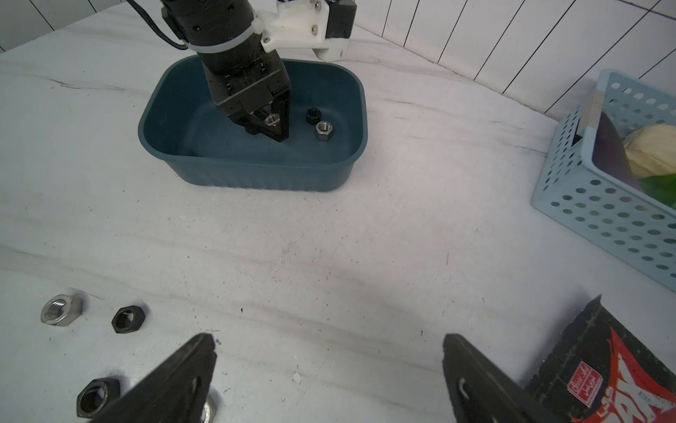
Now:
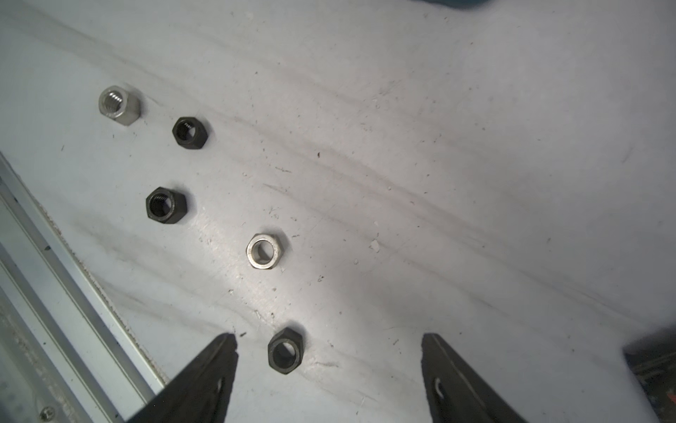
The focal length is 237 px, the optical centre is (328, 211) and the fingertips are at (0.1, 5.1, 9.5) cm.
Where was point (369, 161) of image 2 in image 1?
[282, 305]
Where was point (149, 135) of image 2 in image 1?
[88, 329]
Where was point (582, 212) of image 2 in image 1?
[435, 304]
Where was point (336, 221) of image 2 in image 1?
[261, 365]
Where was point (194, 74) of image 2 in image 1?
[135, 268]
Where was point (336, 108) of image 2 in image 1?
[252, 270]
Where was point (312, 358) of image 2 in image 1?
out of view
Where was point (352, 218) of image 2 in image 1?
[275, 357]
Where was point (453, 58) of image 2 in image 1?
[327, 221]
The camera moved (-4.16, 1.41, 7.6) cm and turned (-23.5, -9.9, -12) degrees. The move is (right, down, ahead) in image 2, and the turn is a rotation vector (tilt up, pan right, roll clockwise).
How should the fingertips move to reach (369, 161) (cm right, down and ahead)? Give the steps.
Same point in image 1: (282, 305)
Lens distortion: small
Without the rotation = (282, 305) rotated by (23.5, 9.9, 12) degrees = (318, 197)
Parallax in x = 318 - 369 = -51 px
Pixels from centre = 318 - 328 = -10 px
Depth = (focal length * move right - pixels from centre * move ahead) / parallax = (237 * (-4.16) - (-10) * 7.6) / (-51) = (-985.92 - (-76)) / (-51) = -909.92 / (-51) = 17.8 cm
Right of the camera ~ 3.0 cm
Down from the camera ~ -3.5 cm
Offset = (right, down, depth) - fingertips = (3.0, -3.5, 17.8) - (0.1, 5.1, 9.5) = (2.9, -8.6, 8.3) cm
Between the fingers? no
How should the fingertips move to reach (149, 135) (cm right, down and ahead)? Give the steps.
Same point in image 1: (88, 329)
Lens distortion: small, but non-square pixels can throw off triangulation
Depth ~ 19.1 cm
Right of the camera ~ -14.5 cm
Down from the camera ~ -5.7 cm
Offset = (right, down, depth) - fingertips = (-14.5, -5.7, 19.1) - (0.1, 5.1, 9.5) = (-14.6, -10.8, 9.6) cm
Between the fingers? no
